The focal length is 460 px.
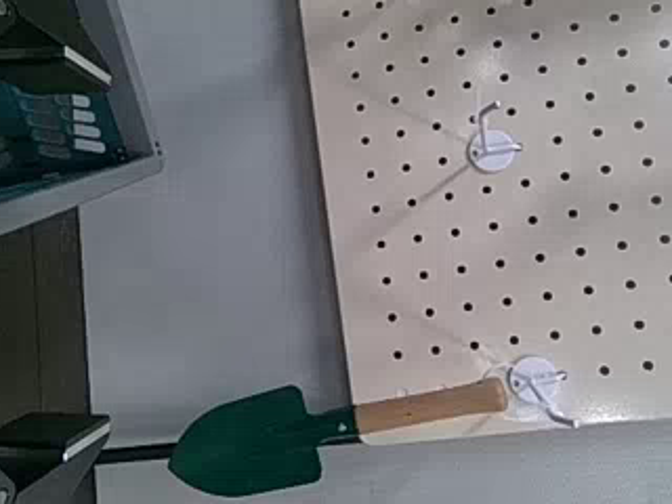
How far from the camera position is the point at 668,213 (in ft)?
1.076

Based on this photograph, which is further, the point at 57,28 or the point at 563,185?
the point at 563,185

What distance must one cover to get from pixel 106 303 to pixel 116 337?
3.4 cm

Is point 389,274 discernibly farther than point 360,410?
Yes

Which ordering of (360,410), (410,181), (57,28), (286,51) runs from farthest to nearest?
1. (286,51)
2. (410,181)
3. (360,410)
4. (57,28)

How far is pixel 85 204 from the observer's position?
448 millimetres

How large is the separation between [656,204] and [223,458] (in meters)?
0.349

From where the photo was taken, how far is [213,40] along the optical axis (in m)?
0.442

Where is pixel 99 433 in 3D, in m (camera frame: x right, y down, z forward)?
(-0.061, 0.047, 0.116)

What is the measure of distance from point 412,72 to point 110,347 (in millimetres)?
370

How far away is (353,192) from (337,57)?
0.389ft

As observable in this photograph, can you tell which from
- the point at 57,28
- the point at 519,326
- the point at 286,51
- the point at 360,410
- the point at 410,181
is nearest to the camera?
the point at 57,28

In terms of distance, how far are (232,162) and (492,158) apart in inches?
9.06

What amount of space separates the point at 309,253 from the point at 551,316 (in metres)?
0.199

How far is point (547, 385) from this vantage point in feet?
1.075

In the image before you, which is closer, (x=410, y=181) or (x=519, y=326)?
(x=519, y=326)

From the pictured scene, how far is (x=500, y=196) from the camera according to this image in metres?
0.349

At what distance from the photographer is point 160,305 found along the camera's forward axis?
0.423 meters

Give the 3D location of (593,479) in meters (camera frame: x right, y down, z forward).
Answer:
(0.197, 0.175, 0.346)

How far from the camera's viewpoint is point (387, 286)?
357mm

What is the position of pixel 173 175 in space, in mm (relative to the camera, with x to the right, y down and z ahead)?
(-157, -74, 434)

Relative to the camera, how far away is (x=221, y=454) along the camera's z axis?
0.937 ft

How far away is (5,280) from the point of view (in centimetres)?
39.1
